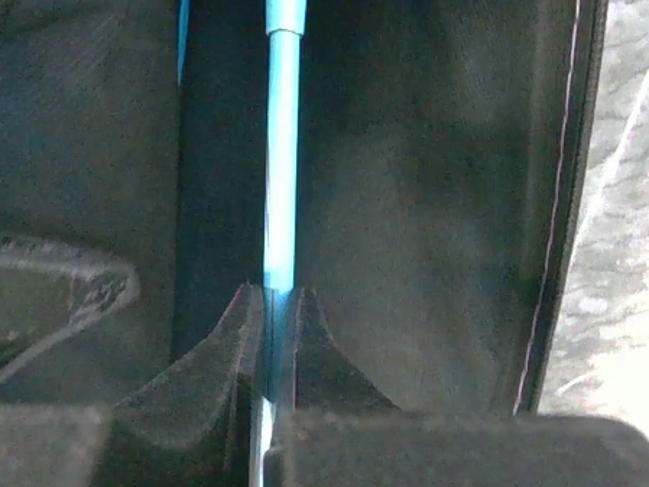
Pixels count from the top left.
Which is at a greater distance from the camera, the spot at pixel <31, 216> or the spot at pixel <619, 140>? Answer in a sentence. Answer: Between the spot at pixel <31, 216> and the spot at pixel <619, 140>, the object deeper in the scene is the spot at pixel <619, 140>.
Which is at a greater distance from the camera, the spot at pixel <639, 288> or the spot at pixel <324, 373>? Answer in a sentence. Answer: Between the spot at pixel <639, 288> and the spot at pixel <324, 373>, the object deeper in the scene is the spot at pixel <639, 288>.
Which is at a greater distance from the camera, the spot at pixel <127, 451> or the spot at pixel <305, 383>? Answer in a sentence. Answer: Between the spot at pixel <127, 451> and the spot at pixel <305, 383>, the object deeper in the scene is the spot at pixel <305, 383>.
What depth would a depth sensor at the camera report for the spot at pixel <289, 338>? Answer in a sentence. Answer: The spot at pixel <289, 338> appears at a camera distance of 0.108 m.
